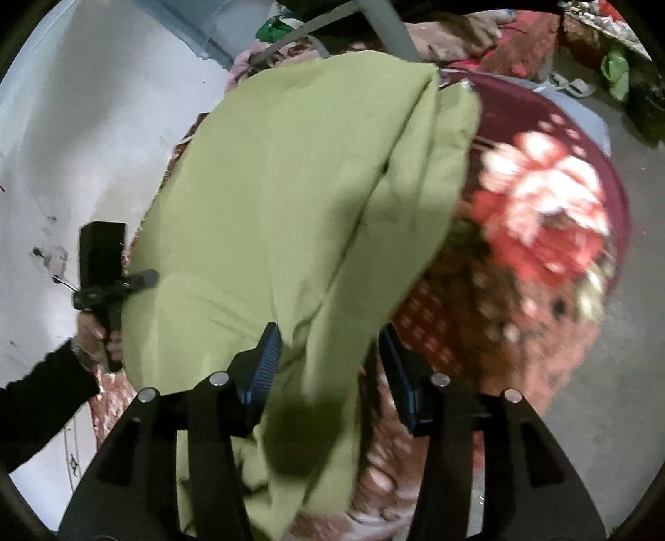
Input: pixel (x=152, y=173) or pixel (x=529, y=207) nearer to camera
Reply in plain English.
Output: Pixel (x=529, y=207) sits closer.
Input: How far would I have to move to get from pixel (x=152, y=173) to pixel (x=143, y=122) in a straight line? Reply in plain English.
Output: Around 245 mm, point to point.
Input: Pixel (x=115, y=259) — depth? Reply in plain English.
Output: I'd say 239 mm.
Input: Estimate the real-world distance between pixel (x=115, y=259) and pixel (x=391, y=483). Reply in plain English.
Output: Close to 398 mm.
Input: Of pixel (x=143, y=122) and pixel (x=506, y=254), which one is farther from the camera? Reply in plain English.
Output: Pixel (x=143, y=122) is more distant.
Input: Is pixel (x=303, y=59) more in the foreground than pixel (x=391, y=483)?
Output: Nope
